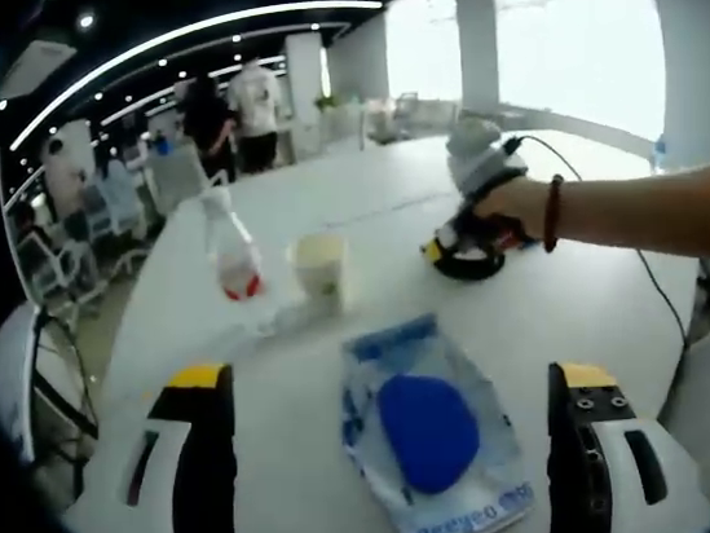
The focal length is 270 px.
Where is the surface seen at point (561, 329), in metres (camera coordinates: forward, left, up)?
(0.239, -0.229, -0.076)

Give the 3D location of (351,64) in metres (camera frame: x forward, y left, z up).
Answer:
(4.355, 0.203, 3.966)

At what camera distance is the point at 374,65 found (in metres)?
3.738

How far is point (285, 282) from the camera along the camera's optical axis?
39.1cm

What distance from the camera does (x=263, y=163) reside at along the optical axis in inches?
95.92

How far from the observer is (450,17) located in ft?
6.714

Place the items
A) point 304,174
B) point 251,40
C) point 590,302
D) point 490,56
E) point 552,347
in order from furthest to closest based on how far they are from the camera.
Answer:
1. point 251,40
2. point 490,56
3. point 304,174
4. point 590,302
5. point 552,347

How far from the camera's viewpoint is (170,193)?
78.37 inches

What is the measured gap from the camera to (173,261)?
50.0cm

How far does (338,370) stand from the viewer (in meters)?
0.260

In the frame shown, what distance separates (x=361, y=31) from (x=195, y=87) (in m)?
3.522

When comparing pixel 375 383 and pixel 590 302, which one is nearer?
pixel 375 383

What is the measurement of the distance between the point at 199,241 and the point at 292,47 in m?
5.304

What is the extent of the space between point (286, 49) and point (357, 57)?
1.397 m

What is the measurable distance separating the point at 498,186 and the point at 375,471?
0.905ft

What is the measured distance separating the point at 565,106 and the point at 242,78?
2.848 m

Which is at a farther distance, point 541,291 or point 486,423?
point 541,291

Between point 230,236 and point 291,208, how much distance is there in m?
0.393

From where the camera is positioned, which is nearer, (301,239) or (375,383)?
(375,383)

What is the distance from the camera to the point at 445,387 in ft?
0.689

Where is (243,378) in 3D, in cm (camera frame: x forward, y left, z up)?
(26.2, 12.2, -12.0)

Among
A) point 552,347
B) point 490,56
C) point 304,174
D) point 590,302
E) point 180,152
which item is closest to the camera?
point 552,347

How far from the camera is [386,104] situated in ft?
9.729
